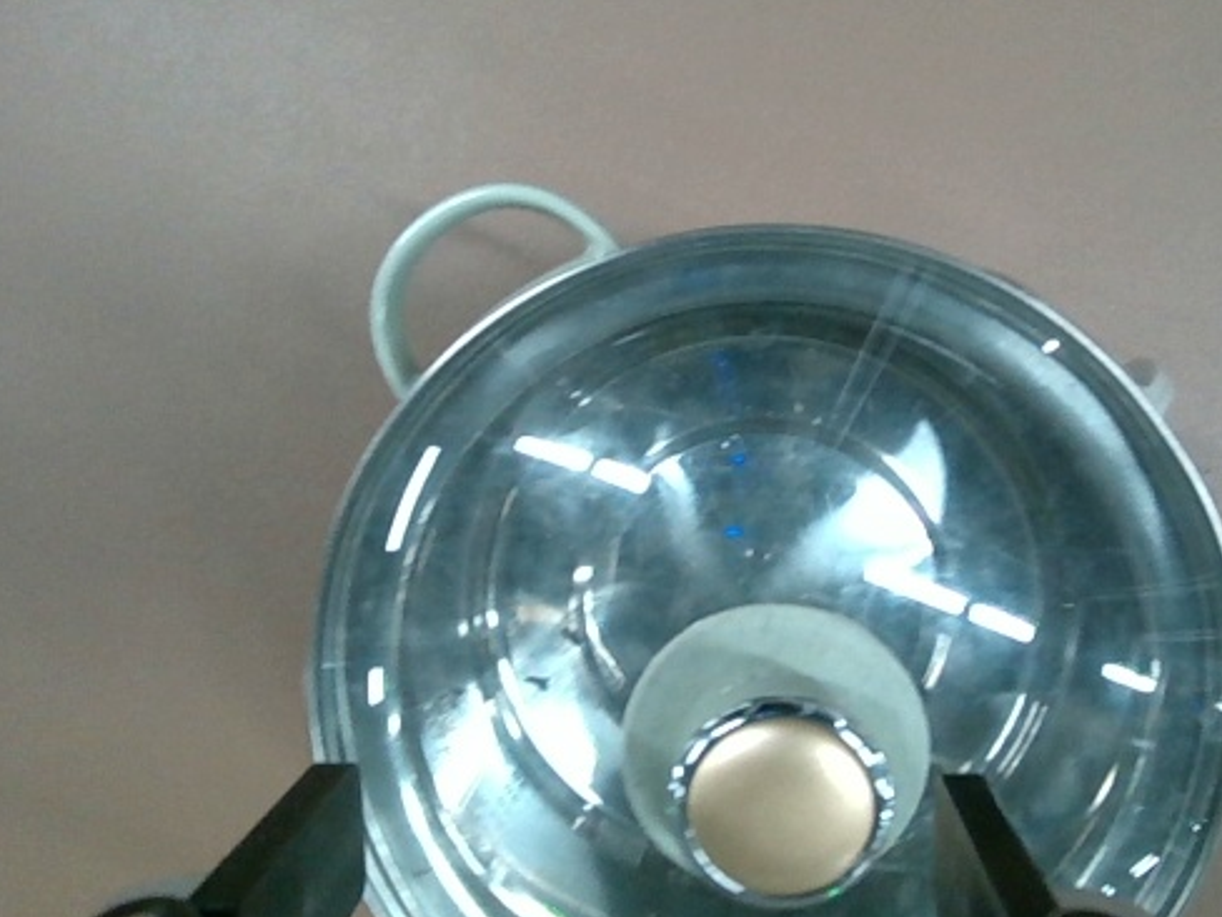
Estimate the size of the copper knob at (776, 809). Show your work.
Actual span ≈ 3.7 cm
Edges: (690, 831), (872, 785)
Span in pixels = √((872 - 690)² + (831 - 785)²) = 188 px
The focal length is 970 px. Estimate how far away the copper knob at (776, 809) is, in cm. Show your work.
Depth = focal length · actual span / span in pixels = 970 · 3.7 / 188 = 19.1 cm
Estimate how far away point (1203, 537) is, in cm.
24.6
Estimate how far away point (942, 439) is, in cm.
30.9
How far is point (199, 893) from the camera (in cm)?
11.5
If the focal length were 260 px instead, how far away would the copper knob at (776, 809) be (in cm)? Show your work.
Depth = focal length · actual span / span in pixels = 260 · 3.7 / 188 = 5.1 cm
